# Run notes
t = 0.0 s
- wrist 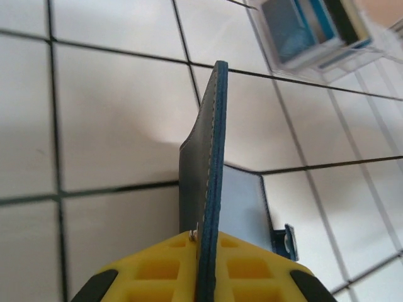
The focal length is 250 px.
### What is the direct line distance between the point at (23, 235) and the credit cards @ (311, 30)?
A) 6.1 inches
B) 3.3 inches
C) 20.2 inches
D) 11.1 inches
D) 11.1 inches

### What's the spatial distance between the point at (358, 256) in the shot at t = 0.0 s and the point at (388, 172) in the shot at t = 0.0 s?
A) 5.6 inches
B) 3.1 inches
A) 5.6 inches

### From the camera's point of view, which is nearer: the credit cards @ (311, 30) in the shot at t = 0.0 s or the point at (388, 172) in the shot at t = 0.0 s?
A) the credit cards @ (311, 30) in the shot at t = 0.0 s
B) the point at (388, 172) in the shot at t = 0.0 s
A) the credit cards @ (311, 30) in the shot at t = 0.0 s

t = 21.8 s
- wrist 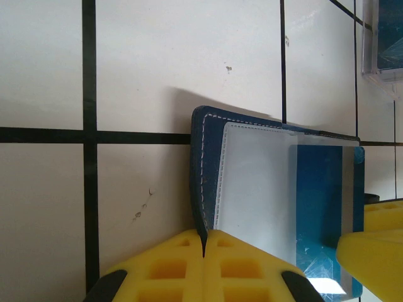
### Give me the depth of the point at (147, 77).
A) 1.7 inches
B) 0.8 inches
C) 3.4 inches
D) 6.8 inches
C) 3.4 inches

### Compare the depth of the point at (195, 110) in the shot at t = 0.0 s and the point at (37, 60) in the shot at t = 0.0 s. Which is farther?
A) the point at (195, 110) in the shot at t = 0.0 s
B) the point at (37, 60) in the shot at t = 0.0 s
A) the point at (195, 110) in the shot at t = 0.0 s

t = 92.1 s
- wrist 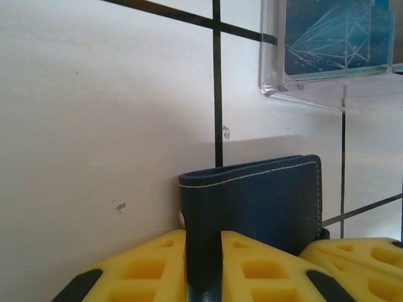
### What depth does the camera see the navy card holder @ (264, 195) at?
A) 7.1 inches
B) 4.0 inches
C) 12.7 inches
B) 4.0 inches

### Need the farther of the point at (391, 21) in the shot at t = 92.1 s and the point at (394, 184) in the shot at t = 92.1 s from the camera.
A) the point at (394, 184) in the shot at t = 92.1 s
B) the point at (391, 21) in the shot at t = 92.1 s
A) the point at (394, 184) in the shot at t = 92.1 s

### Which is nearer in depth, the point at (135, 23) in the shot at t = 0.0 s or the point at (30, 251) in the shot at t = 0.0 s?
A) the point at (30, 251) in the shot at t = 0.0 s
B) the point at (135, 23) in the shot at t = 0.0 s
A) the point at (30, 251) in the shot at t = 0.0 s

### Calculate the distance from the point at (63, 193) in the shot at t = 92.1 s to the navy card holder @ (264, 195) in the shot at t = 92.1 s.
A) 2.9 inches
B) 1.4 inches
A) 2.9 inches

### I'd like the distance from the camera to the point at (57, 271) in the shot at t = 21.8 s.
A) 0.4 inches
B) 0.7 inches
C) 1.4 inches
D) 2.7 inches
D) 2.7 inches

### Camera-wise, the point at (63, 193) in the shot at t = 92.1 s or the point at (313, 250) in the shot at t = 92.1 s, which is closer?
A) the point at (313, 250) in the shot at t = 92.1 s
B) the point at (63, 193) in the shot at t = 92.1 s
B) the point at (63, 193) in the shot at t = 92.1 s

